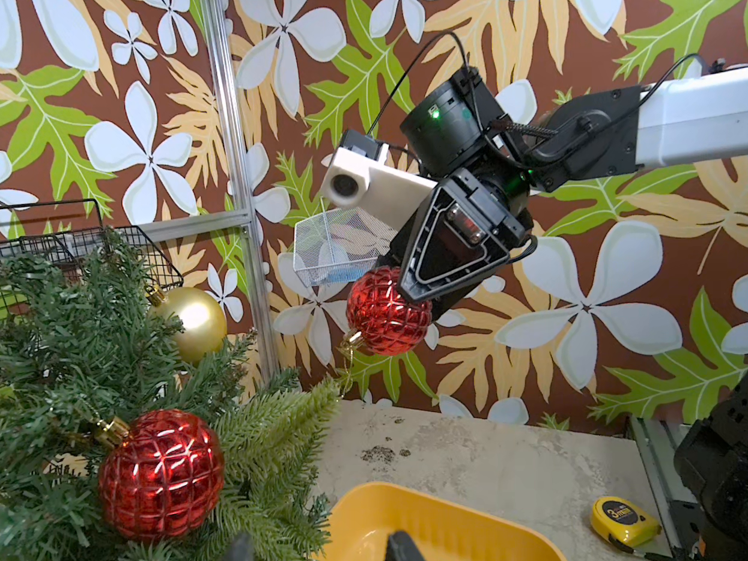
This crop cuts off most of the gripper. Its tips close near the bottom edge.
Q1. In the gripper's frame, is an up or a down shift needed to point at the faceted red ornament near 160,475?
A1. down

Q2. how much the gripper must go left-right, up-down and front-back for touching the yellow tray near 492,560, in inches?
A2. right by 7.6in / down by 13.1in / forward by 9.0in

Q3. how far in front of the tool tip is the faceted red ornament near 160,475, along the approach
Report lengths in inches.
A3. 2.4in

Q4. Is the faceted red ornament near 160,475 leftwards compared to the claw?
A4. yes

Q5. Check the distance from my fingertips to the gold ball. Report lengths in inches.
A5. 8.5in

